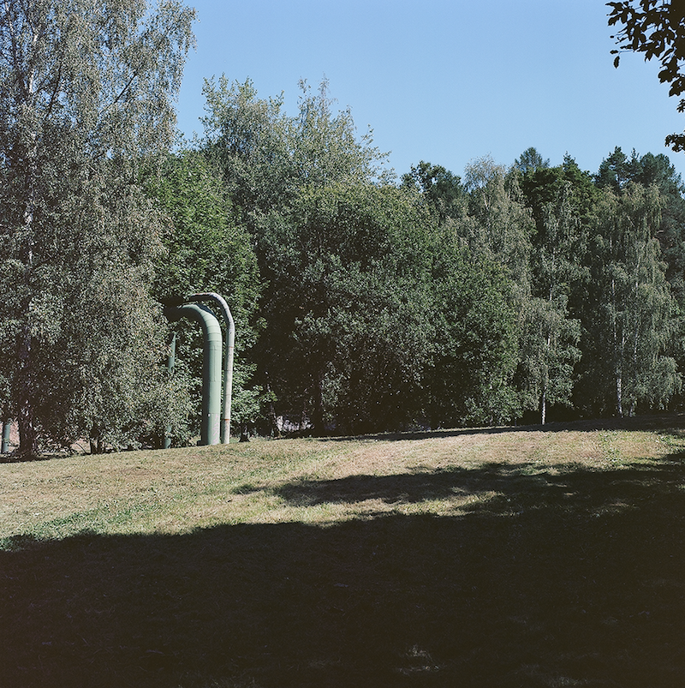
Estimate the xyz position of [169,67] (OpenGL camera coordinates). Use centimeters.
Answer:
(-513, 818, -2006)

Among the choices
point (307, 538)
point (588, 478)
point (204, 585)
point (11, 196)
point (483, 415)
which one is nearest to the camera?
point (204, 585)

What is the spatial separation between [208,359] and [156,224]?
392 centimetres

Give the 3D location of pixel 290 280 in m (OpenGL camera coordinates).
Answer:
(-1.99, 2.44, -26.09)

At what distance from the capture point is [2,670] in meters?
4.34

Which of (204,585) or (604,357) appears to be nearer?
(204,585)

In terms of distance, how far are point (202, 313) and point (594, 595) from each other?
15.3 m

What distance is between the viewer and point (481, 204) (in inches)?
1499

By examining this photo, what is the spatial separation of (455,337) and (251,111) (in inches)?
725

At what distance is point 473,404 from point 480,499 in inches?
829

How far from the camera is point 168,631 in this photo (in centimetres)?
489

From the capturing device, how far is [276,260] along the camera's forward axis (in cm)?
2638

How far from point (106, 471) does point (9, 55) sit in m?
11.6

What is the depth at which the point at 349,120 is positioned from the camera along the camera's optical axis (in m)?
36.9

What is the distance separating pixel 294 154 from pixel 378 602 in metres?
31.0

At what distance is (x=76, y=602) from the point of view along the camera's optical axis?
541 cm

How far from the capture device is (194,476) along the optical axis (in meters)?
11.2

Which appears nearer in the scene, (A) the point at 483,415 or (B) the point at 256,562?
(B) the point at 256,562

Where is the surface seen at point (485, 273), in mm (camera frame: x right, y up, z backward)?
(6170, 3021, -29188)

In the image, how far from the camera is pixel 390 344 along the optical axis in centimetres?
2347

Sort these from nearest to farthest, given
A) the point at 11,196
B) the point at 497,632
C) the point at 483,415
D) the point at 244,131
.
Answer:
1. the point at 497,632
2. the point at 11,196
3. the point at 483,415
4. the point at 244,131

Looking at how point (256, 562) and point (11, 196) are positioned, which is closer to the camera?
point (256, 562)

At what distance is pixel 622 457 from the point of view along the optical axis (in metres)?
9.91
